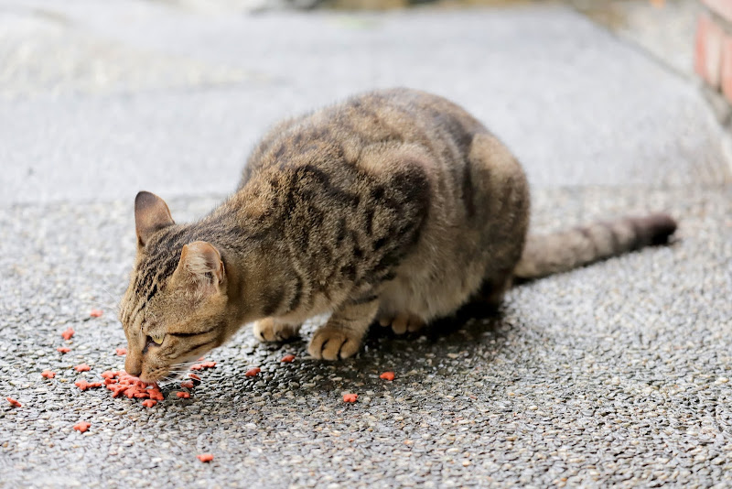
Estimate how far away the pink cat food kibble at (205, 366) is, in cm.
333.0
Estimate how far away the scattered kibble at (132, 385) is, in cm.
310.7
